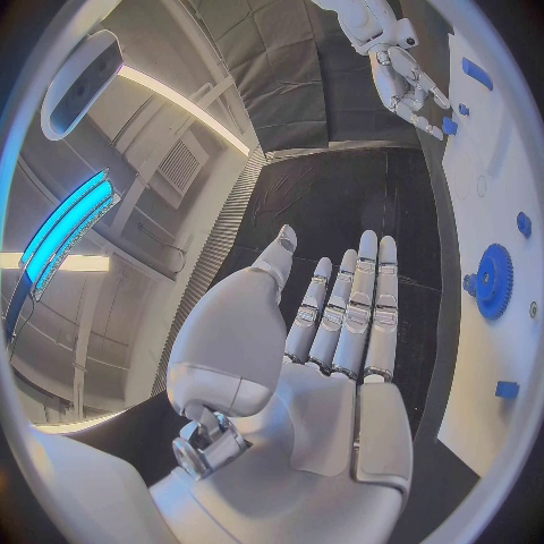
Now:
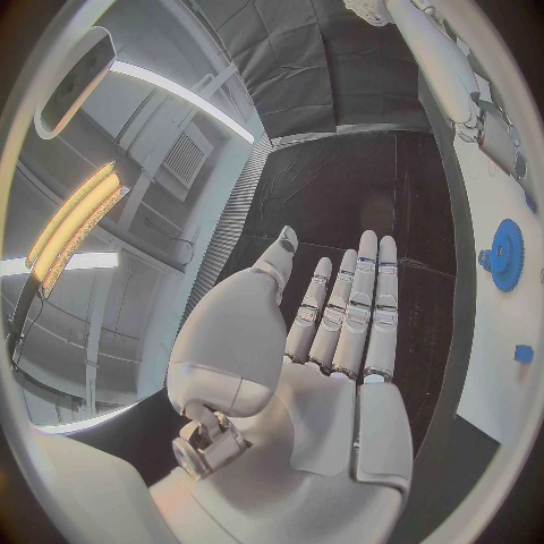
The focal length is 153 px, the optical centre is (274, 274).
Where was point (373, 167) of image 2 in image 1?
[364, 183]
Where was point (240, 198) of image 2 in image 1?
[233, 209]
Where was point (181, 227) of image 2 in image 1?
[174, 234]
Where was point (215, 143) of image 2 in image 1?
[211, 153]
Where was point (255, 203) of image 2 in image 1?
[248, 215]
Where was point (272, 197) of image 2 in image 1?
[264, 210]
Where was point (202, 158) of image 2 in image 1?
[197, 166]
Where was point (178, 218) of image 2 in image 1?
[171, 225]
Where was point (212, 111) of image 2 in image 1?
[209, 121]
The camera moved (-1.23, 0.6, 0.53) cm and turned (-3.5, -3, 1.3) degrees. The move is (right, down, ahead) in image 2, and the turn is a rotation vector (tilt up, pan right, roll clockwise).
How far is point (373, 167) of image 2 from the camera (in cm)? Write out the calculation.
In image 1: (364, 183)
Lens distortion: too large to triangulate
Depth by eye ≈ 75.0 cm
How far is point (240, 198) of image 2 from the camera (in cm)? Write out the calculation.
In image 1: (233, 209)
Lens distortion: too large to triangulate
Depth by eye ≈ 152.2 cm
